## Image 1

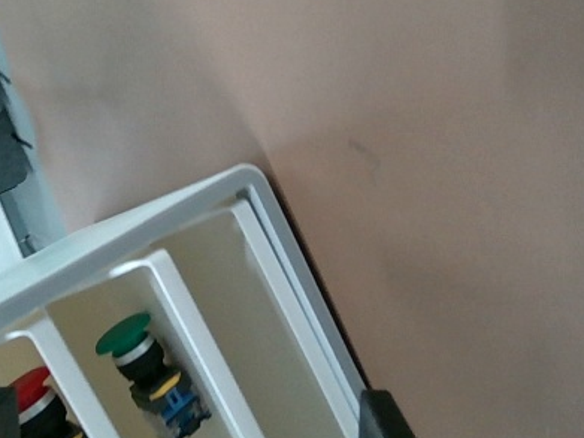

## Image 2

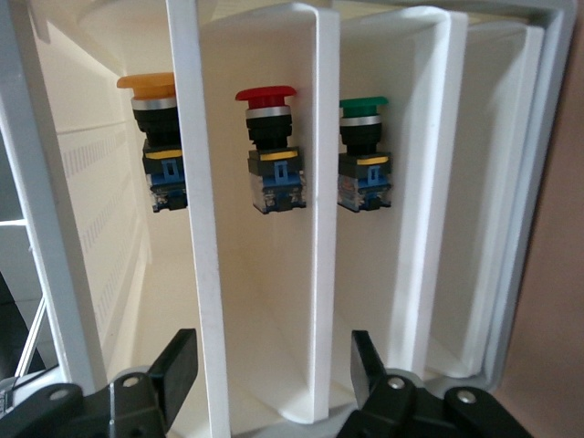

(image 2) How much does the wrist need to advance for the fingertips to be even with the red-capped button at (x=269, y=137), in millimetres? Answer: about 66mm
